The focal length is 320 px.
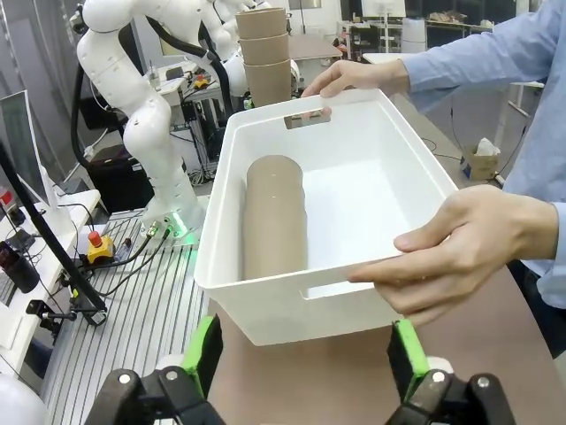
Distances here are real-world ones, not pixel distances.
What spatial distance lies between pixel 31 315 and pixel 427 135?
3.11 metres

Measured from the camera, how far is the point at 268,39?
1.516 feet

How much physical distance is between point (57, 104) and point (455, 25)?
678.6 centimetres

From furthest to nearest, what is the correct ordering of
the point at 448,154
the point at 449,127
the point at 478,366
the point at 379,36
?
the point at 379,36
the point at 449,127
the point at 448,154
the point at 478,366

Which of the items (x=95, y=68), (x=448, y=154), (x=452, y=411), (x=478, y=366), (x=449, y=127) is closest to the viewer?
(x=452, y=411)

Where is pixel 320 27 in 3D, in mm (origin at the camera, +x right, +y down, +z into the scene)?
(713, -3543, 4880)

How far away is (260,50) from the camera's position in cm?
47.6

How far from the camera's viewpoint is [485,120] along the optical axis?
2.85m

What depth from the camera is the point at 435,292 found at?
0.20 m

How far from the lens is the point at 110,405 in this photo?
0.08m

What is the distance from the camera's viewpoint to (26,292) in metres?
0.69

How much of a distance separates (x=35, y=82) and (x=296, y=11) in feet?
14.10

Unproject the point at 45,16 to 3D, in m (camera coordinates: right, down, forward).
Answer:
(-2.889, -2.566, 2.443)

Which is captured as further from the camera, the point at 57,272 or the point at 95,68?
the point at 57,272

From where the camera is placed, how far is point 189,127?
2247 mm

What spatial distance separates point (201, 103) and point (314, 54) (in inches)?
36.50

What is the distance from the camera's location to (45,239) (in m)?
0.47

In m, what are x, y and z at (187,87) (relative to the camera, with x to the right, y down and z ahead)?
(-0.731, -1.078, 2.234)

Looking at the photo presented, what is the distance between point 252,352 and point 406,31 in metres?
5.08

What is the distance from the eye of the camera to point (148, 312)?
73.9 centimetres

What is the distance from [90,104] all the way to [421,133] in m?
3.05

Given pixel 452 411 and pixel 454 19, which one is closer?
pixel 452 411
